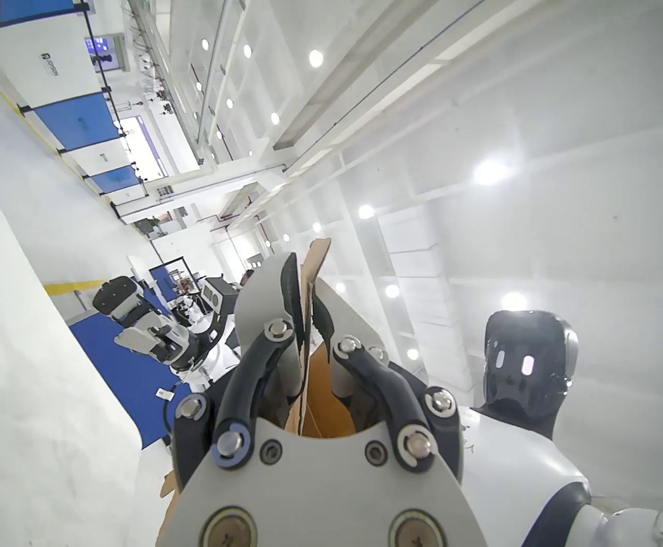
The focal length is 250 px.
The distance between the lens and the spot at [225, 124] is 6.1 meters.
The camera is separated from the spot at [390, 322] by 5.4 meters.
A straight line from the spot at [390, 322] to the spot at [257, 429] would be 5.6 meters long.
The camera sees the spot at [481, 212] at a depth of 3.3 meters.
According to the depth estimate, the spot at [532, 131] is 2.5 meters from the camera.
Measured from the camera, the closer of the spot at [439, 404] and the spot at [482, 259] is the spot at [439, 404].
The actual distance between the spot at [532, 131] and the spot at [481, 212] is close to 1.0 meters.
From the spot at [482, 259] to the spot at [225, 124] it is 6.5 meters.
